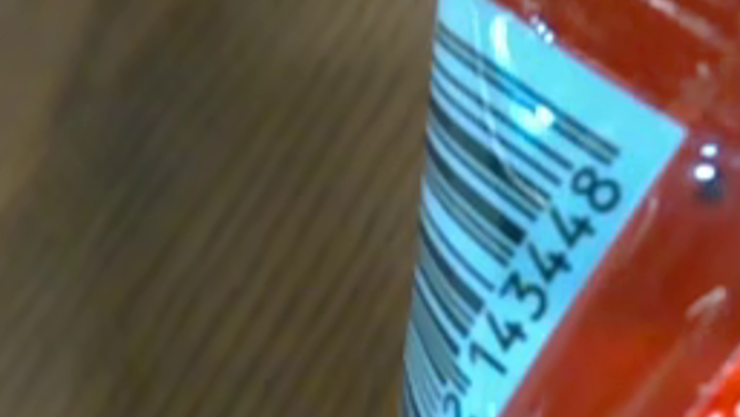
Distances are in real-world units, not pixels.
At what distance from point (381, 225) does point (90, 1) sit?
67 mm

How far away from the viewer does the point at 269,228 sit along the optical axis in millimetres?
161

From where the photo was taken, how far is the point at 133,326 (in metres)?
0.161

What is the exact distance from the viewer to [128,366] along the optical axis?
16.0cm

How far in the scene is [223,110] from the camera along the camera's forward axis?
6.54 inches

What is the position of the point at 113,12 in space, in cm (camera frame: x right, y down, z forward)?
(-4.5, -3.5, 17.2)

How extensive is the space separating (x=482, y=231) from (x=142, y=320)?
10.4 centimetres

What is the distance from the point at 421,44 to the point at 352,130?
1.9 cm

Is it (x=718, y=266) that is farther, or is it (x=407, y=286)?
(x=407, y=286)

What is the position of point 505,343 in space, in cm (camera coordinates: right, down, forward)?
(1.0, 1.0, 6.6)

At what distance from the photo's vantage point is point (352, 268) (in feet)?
0.517

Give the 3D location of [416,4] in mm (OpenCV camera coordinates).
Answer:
(8, -36, 165)

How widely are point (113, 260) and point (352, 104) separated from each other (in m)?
0.049

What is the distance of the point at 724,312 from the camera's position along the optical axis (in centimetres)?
5.7

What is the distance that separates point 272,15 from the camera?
0.168 metres

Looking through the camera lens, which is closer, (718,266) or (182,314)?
(718,266)

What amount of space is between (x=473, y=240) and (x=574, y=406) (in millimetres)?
15

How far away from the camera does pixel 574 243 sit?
0.064 m

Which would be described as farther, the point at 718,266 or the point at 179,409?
the point at 179,409

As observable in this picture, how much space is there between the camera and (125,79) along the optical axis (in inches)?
6.67
